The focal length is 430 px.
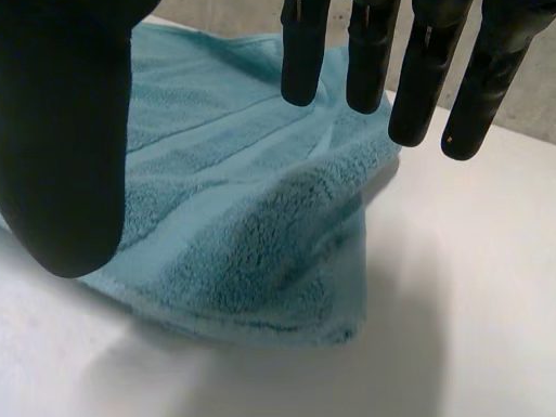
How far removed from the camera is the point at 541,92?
580mm

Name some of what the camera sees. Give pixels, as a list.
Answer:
- towel [222,217]

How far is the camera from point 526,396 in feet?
0.511

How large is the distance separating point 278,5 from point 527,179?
0.442m

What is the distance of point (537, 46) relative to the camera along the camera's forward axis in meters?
0.560

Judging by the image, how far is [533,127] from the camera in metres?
0.600

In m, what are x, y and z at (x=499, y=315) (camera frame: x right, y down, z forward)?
(0.105, 0.051, 0.196)

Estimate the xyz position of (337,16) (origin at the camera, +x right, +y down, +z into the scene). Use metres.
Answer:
(0.088, -0.282, 0.633)

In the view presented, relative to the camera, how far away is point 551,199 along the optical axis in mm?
378

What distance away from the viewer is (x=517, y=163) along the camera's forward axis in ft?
1.554

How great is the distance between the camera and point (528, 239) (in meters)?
0.281

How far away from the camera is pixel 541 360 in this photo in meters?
0.176

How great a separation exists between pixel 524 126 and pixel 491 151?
0.159 metres

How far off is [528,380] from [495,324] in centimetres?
3.1

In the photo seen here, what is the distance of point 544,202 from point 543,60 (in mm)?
301
